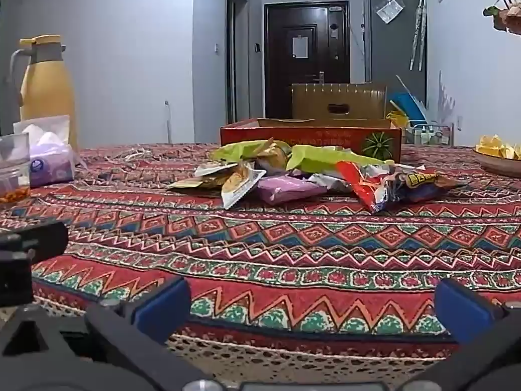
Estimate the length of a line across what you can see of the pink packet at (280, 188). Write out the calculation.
Physical size ≈ 7.2 cm
Opposite edges: (257, 192), (317, 184)
Size in pixels = √((317 − 257)² + (192 − 184)²) = 61 px
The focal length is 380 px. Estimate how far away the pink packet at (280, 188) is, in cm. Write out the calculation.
Depth = focal length × physical size ÷ size in pixels = 380 × 7.2 ÷ 61 = 44.9 cm
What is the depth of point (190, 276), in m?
0.27
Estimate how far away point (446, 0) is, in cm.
213.0
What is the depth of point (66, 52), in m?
2.96
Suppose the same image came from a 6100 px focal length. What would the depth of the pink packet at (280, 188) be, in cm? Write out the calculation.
Depth = focal length × physical size ÷ size in pixels = 6100 × 7.2 ÷ 61 = 720.0 cm
